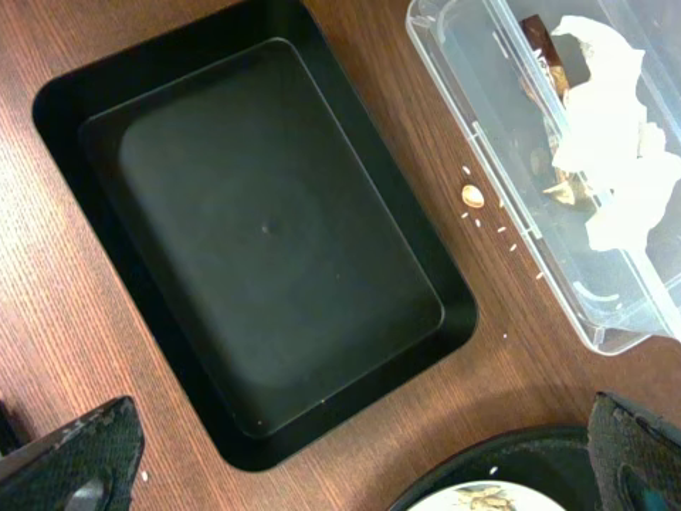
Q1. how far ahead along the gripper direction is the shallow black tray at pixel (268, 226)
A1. 23.5 cm

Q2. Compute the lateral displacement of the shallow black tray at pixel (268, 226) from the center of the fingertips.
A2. 7.1 cm to the left

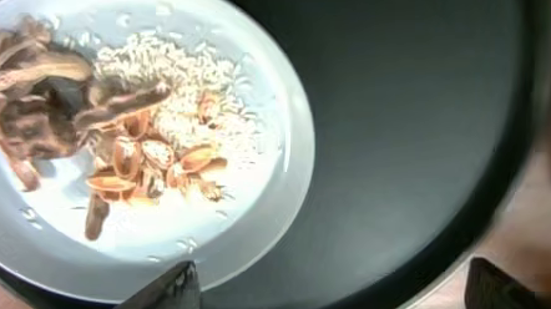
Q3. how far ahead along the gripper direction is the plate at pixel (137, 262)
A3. 11.9 cm

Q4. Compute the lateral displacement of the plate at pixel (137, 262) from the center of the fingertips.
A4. 12.3 cm to the left

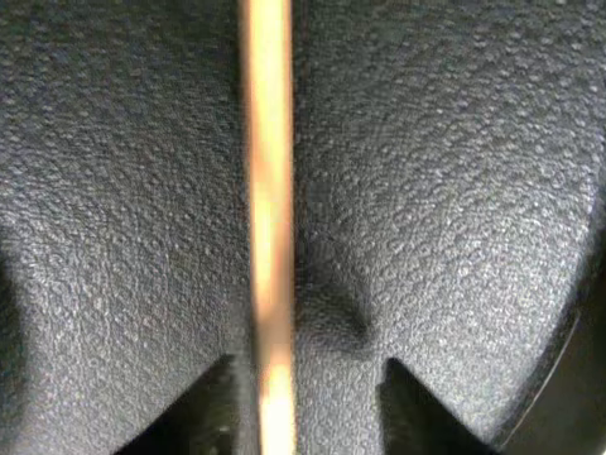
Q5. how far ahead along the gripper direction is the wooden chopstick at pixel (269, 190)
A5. 0.7 cm

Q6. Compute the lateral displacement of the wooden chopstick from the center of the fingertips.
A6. 0.7 cm to the left

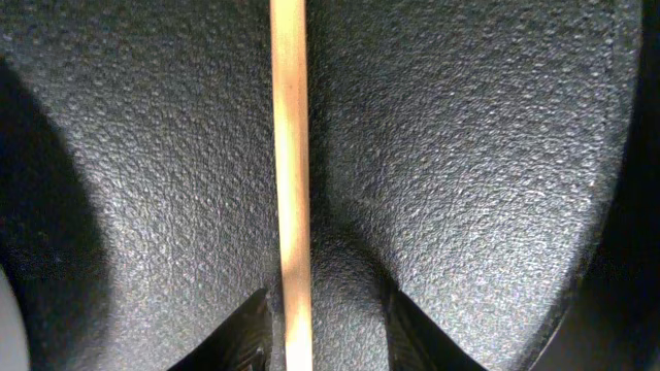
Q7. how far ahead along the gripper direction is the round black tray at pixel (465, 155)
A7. 0.8 cm

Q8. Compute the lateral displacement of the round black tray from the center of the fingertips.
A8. 3.5 cm to the right

